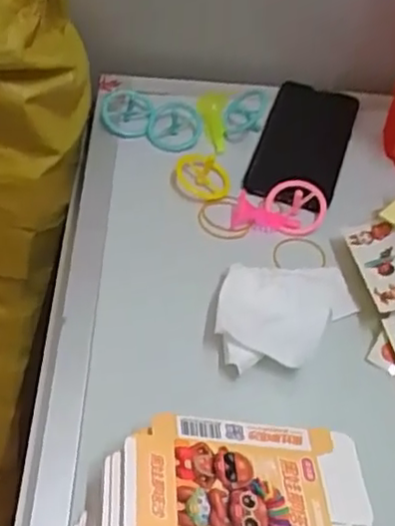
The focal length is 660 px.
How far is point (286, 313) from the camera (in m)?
0.476
